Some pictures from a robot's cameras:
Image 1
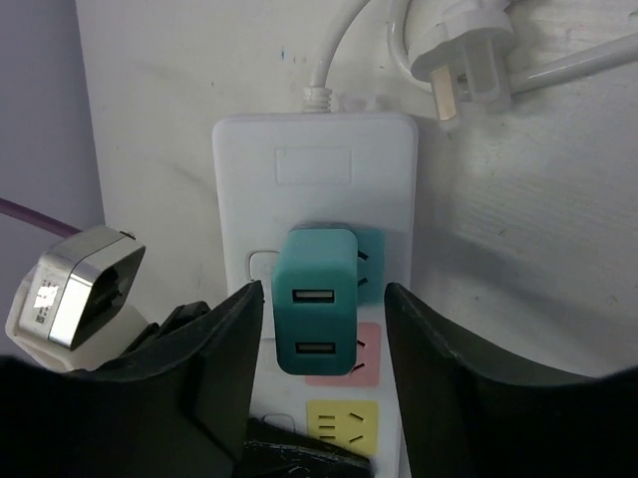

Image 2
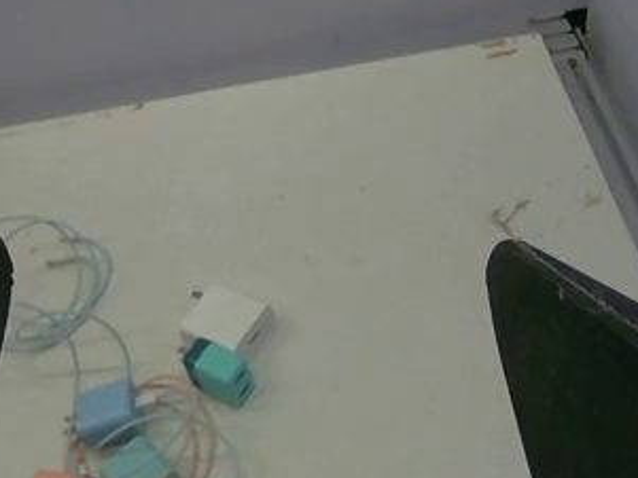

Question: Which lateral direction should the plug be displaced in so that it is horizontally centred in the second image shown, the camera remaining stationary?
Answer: Right

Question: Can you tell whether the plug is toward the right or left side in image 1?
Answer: Right

